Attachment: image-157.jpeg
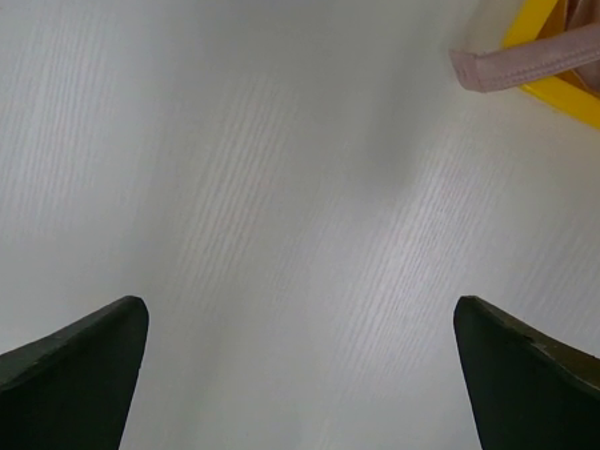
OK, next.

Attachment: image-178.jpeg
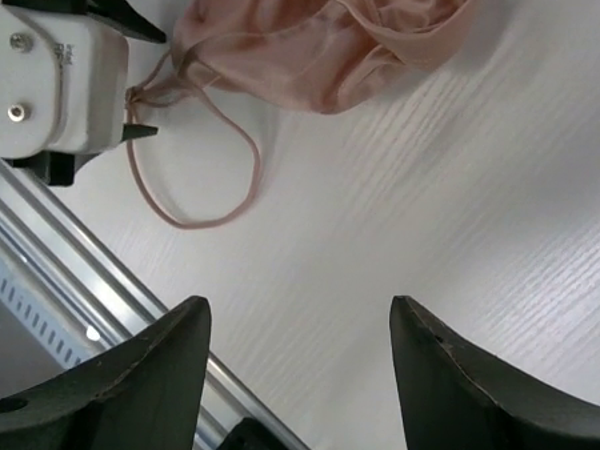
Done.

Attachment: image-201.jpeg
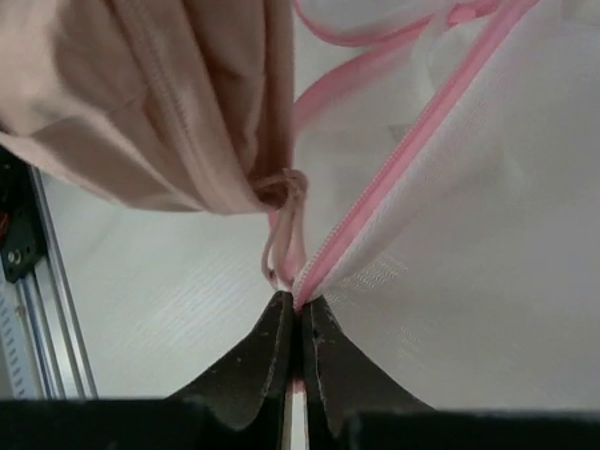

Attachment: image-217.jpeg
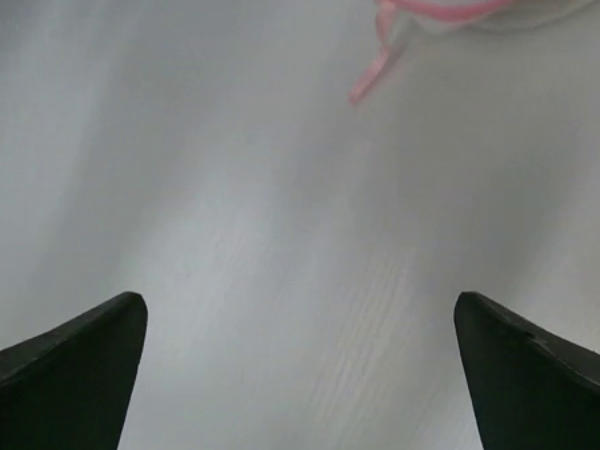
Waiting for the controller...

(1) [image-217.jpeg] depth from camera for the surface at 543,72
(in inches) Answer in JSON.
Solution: {"answer_in": 11.9}
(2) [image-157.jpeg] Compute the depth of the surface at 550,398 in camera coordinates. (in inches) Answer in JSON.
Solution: {"answer_in": 3.6}
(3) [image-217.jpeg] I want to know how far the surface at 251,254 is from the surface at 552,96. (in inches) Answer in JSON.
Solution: {"answer_in": 8.4}
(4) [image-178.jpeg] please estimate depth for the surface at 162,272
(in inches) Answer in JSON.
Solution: {"answer_in": 14.6}
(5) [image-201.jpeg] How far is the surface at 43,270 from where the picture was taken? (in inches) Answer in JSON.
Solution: {"answer_in": 19.3}
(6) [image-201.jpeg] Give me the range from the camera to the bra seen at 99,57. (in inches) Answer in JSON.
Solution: {"answer_in": 5.8}
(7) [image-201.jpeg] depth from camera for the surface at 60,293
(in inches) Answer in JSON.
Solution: {"answer_in": 18.5}
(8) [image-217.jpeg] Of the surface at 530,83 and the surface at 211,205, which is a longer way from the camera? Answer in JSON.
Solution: {"answer": "surface at 211,205"}
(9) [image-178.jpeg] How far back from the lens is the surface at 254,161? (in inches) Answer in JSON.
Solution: {"answer_in": 12.3}
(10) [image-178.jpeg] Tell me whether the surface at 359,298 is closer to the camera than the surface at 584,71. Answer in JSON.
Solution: {"answer": false}
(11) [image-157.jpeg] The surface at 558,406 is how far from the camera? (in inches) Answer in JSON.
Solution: {"answer_in": 3.4}
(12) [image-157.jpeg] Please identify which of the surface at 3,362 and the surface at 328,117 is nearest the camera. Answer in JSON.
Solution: {"answer": "surface at 3,362"}
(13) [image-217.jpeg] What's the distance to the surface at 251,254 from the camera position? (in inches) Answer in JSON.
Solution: {"answer_in": 14.4}
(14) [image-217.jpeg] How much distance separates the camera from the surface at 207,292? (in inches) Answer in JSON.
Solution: {"answer_in": 14.8}
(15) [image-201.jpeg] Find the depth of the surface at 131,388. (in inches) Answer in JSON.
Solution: {"answer_in": 15.5}
